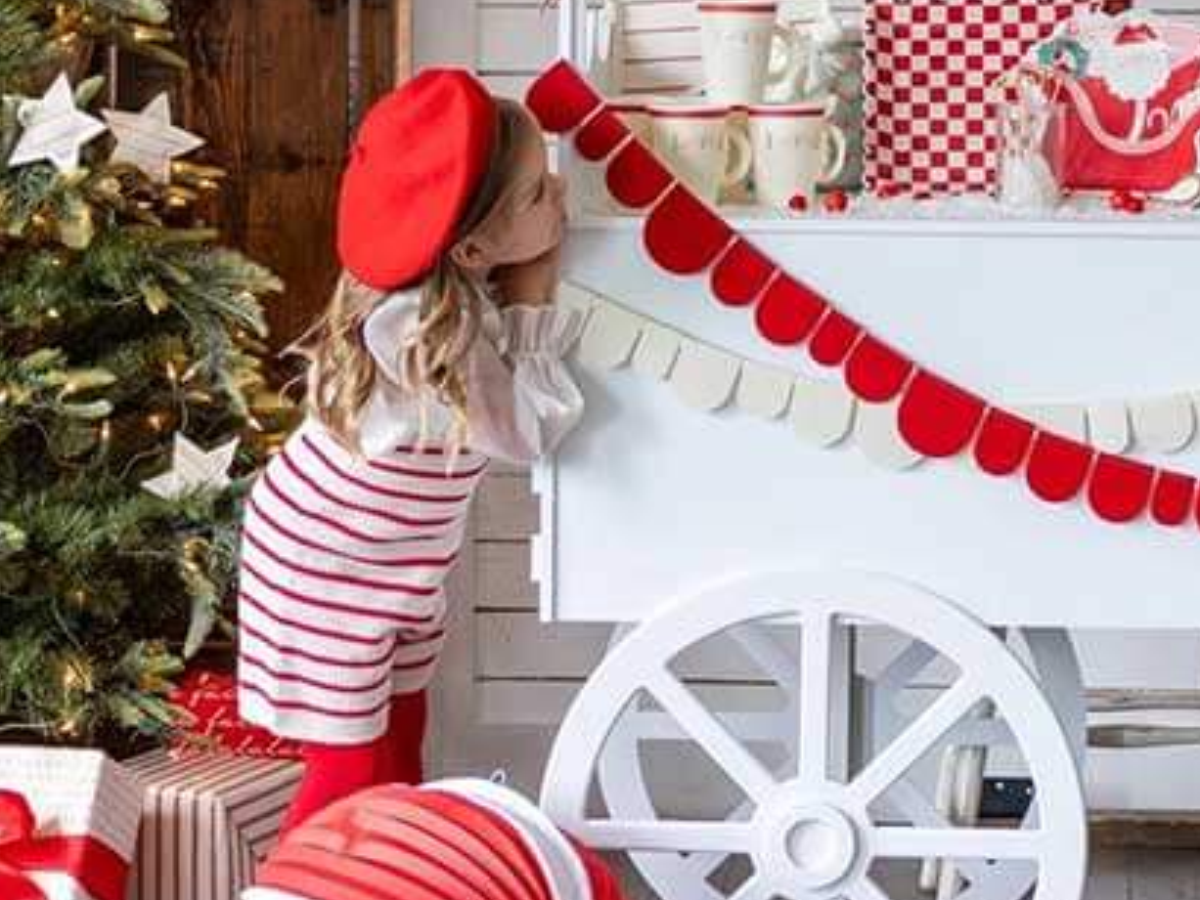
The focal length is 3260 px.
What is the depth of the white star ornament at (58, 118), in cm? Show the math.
Opposite edges: (9, 165), (85, 105)
Physical size ~ 12.0 cm
Size in the image = sqrt((85 - 9)**2 + (165 - 105)**2) = 97 px
Depth = focal length * physical size / size in the image = 3260 * 12.0 / 97 = 403.3 cm
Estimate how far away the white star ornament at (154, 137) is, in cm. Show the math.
Opposite edges: (110, 109), (166, 181)
Physical size ~ 11.6 cm
Size in the image = sqrt((166 - 110)**2 + (181 - 109)**2) = 91 px
Depth = focal length * physical size / size in the image = 3260 * 11.6 / 91 = 415.6 cm
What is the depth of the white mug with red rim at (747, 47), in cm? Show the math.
Opposite edges: (698, 53), (811, 53)
Physical size ~ 12.4 cm
Size in the image = 811 - 698 = 113 px
Depth = focal length * physical size / size in the image = 3260 * 12.4 / 113 = 357.7 cm
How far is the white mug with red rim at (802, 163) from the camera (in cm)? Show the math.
Opposite edges: (795, 101), (795, 211)
Physical size ~ 11.9 cm
Size in the image = 211 - 101 = 110 px
Depth = focal length * physical size / size in the image = 3260 * 11.9 / 110 = 352.7 cm
